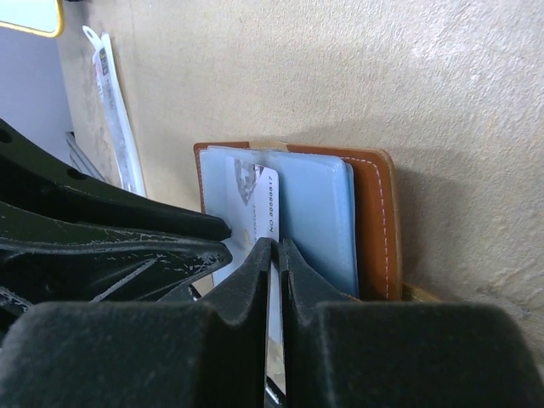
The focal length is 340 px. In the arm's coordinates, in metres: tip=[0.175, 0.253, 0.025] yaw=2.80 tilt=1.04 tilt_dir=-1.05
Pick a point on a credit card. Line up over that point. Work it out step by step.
Credit card: pixel (255, 204)
Where the gripper would land: (301, 235)
Gap right in the picture ≈ -0.013 m
Gap up in the picture ≈ 0.016 m
Picture right, in the arm's axes = (cos(yaw), sin(yaw)) = (cos(2.80), sin(2.80)) = (-0.942, 0.335)
Picture up, in the arm's axes = (-sin(yaw), cos(yaw)) = (-0.335, -0.942)
Move = gap right × picture right + gap up × picture up = -0.013 × (-0.942, 0.335) + 0.016 × (-0.335, -0.942) = (0.007, -0.019) m
Target = tip + move = (0.175, 0.253) + (0.007, -0.019) = (0.182, 0.234) m
Distance to move = √(0.007² + (-0.019)²) = 0.02025 m
Lined up already (within 0.02 m)? 0.02025 ≥ 0.02, so no
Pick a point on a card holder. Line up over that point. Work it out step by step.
Card holder: pixel (319, 212)
Where the gripper would land: (301, 235)
Gap right in the picture ≈ 0.033 m
Gap up in the picture ≈ 0.023 m
Picture right, in the arm's axes = (cos(yaw), sin(yaw)) = (cos(2.80), sin(2.80)) = (-0.942, 0.335)
Picture up, in the arm's axes = (-sin(yaw), cos(yaw)) = (-0.335, -0.942)
Move = gap right × picture right + gap up × picture up = 0.033 × (-0.942, 0.335) + 0.023 × (-0.335, -0.942) = (-0.039, -0.011) m
Target = tip + move = (0.175, 0.253) + (-0.039, -0.011) = (0.136, 0.242) m
Distance to move = √((-0.039)² + (-0.011)²) = 0.041 m
Lined up already (within 0.02 m)? 0.041 ≥ 0.02, so no
